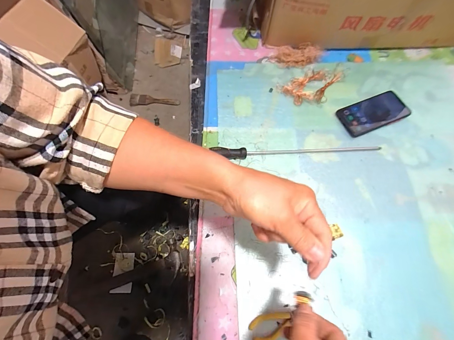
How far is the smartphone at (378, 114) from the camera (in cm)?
54.9
